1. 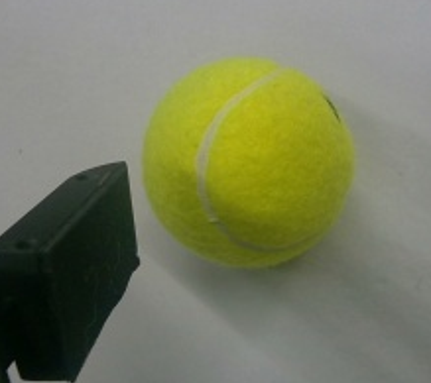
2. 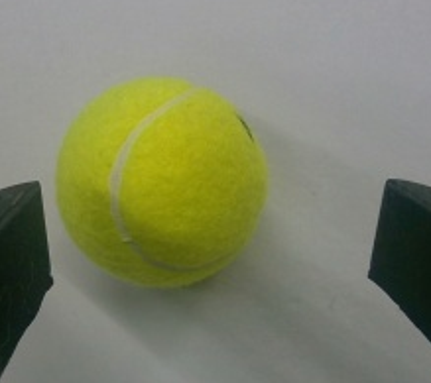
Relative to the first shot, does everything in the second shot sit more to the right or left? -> Left.
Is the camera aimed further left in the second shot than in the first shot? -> No.
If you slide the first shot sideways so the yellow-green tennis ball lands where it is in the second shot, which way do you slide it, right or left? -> Left.
